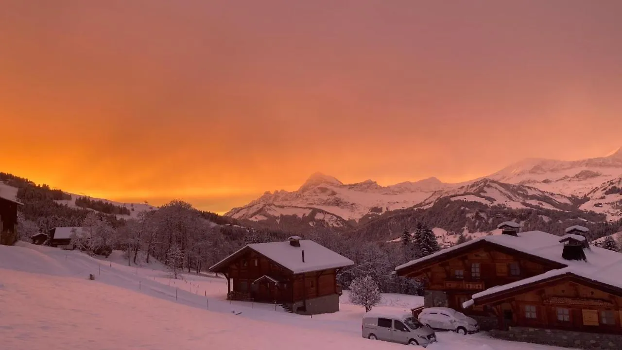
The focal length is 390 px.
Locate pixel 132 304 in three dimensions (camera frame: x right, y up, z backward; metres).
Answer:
(-9.13, -6.61, -20.03)

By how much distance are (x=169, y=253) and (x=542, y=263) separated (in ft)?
222

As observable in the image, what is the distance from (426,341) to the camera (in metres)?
22.5

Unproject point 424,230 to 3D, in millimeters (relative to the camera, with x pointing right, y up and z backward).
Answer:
(22124, -10849, -76188)

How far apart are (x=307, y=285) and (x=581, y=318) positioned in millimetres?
25205

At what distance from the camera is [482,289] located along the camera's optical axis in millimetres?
29453

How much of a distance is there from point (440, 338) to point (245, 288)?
25.3 metres

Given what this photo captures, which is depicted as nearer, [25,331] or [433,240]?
[25,331]

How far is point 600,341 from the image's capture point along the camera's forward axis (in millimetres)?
22781

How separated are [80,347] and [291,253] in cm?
3373

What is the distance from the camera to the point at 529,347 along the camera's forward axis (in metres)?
23.1

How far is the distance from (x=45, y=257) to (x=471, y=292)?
31.8m

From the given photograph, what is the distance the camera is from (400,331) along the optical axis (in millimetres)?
23062

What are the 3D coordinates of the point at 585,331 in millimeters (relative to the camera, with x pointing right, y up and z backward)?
(16395, -9321, -23312)

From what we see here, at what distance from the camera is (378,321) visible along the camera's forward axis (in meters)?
23.8

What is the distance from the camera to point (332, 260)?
45.8 metres

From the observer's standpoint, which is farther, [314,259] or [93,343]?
[314,259]

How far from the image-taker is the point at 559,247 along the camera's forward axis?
96.4 feet

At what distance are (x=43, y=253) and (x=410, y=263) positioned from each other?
28.9m

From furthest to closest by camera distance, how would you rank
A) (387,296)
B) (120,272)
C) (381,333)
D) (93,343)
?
1. (387,296)
2. (120,272)
3. (381,333)
4. (93,343)

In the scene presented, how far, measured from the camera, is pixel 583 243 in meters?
28.2

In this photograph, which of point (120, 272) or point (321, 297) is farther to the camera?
point (321, 297)

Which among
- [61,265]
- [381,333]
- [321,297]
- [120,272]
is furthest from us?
[321,297]
